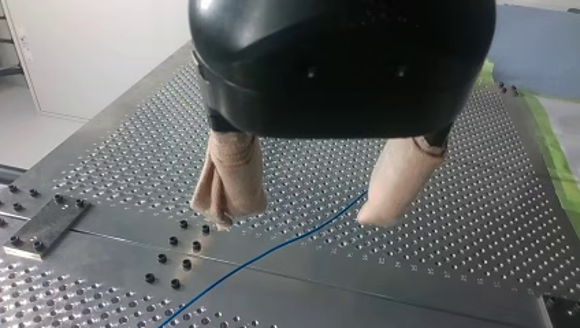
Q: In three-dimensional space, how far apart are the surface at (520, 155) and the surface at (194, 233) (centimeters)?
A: 59.4
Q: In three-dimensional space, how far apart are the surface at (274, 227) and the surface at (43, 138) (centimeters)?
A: 165.7
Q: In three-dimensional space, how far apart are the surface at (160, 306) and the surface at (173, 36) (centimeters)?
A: 135.5
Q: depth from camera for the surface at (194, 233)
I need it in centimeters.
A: 52.7
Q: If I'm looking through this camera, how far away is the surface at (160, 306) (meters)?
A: 0.439
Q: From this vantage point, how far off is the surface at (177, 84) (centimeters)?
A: 86.2
